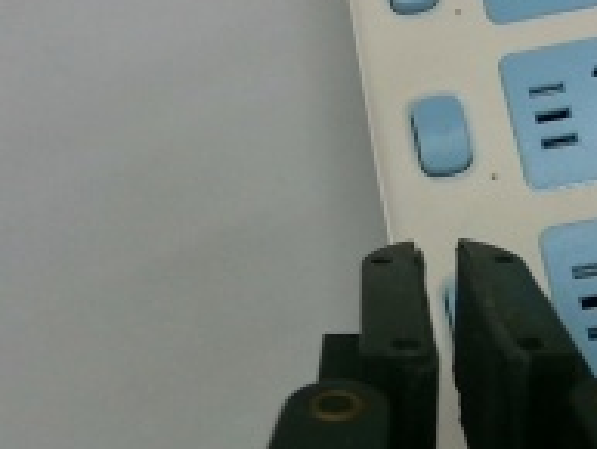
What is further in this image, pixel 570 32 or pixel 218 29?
pixel 218 29

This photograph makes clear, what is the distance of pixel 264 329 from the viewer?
17.4 cm

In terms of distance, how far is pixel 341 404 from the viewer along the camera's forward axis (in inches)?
2.82

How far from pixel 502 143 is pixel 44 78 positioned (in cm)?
14.1

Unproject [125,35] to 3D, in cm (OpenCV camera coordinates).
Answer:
(-5.1, -5.7, 21.2)

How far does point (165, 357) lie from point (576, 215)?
0.11m

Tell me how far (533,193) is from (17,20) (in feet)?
0.56

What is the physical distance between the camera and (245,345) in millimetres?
174

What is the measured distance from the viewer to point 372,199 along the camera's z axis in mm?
178

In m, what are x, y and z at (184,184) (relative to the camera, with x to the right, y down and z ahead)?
(-0.031, -0.011, 0.192)

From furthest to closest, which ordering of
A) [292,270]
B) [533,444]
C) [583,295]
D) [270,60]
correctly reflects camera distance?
1. [270,60]
2. [292,270]
3. [583,295]
4. [533,444]

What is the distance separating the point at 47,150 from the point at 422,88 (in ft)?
0.37

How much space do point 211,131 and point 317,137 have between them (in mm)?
30

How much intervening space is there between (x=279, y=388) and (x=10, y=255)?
3.40 inches

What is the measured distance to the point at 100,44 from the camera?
21.3 centimetres

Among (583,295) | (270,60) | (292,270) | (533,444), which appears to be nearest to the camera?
(533,444)

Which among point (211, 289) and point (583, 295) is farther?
point (211, 289)

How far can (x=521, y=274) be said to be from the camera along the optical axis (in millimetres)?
90

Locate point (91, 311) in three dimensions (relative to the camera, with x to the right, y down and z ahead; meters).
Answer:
(-0.054, 0.023, 0.187)

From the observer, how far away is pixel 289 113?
192mm

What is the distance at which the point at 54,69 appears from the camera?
0.21 meters

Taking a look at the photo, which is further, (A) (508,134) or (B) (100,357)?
(B) (100,357)

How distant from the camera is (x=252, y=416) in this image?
0.551ft
